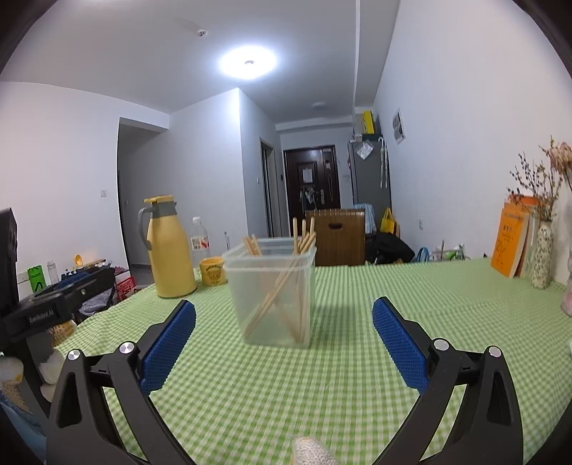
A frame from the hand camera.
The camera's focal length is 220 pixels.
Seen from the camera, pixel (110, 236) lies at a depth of 211.4 cm.
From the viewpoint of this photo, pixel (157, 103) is 249.6 cm away.
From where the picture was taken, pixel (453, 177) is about 102.2 cm away.
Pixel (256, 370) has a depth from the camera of 30.2 cm.
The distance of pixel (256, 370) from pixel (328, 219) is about 118.4 cm.
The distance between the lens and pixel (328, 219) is 139.2 cm.
